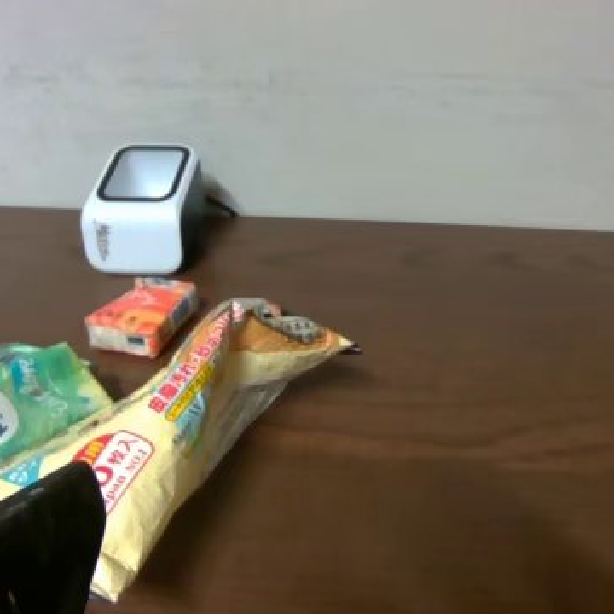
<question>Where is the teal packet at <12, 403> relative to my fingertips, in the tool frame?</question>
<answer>18.8 centimetres left, 9.4 centimetres down, 16.4 centimetres forward</answer>
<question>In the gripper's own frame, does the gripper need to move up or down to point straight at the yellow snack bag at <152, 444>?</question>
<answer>down</answer>
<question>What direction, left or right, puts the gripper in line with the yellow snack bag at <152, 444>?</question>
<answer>left</answer>
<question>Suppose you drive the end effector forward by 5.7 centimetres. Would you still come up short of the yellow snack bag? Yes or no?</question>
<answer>yes</answer>
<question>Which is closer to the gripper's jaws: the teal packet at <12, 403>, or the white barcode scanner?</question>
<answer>the teal packet</answer>
